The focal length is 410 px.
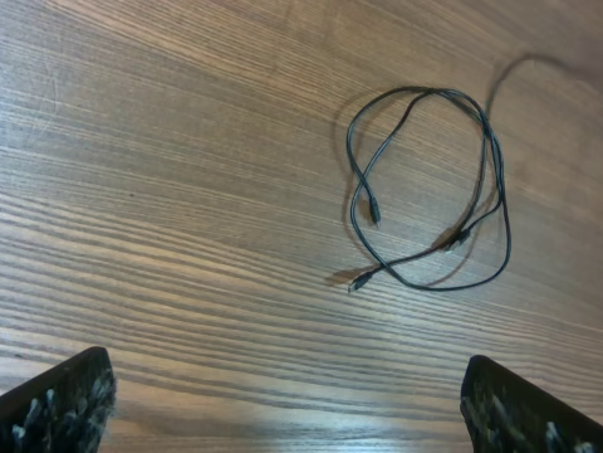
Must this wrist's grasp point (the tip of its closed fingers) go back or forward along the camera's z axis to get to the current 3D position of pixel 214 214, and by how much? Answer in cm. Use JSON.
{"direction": "forward", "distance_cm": 21.0}

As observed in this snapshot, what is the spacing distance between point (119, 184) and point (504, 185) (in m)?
0.366

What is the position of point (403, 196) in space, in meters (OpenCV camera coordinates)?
(0.093, -0.027, 0.374)

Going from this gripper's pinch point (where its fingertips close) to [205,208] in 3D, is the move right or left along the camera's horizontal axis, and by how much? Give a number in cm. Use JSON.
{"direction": "left", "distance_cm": 6.9}

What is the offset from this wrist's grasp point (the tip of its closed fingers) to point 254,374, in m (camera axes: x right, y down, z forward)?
(-0.035, 0.084, 0.230)

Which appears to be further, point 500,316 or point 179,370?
point 500,316

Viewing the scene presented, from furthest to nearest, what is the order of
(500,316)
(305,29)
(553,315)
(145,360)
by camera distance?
(553,315) > (500,316) > (305,29) > (145,360)

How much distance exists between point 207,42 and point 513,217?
1.133 feet

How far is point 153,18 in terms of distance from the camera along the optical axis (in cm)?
28.1

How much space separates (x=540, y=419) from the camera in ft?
0.223

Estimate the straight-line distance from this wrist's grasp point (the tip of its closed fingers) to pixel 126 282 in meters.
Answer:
0.223

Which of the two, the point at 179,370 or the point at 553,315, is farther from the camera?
the point at 553,315

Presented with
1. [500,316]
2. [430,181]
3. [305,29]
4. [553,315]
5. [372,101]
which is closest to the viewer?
[305,29]

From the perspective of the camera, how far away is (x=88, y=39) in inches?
10.45

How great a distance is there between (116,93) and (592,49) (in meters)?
0.512

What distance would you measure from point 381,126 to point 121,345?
273 millimetres

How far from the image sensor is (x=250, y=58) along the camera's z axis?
1.018 ft

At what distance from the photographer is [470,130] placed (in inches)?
15.85

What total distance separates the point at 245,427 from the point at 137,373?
0.323 ft

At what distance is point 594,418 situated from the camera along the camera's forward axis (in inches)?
20.06

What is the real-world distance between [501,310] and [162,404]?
1.132 feet

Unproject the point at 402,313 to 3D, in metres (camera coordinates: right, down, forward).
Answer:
(0.094, 0.081, 0.381)

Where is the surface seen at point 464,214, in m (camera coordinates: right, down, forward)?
(0.161, -0.012, 0.405)

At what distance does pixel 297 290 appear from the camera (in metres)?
0.336

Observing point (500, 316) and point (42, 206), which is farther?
point (500, 316)

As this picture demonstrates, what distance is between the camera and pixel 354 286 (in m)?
0.358

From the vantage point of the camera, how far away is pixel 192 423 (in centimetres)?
30.8
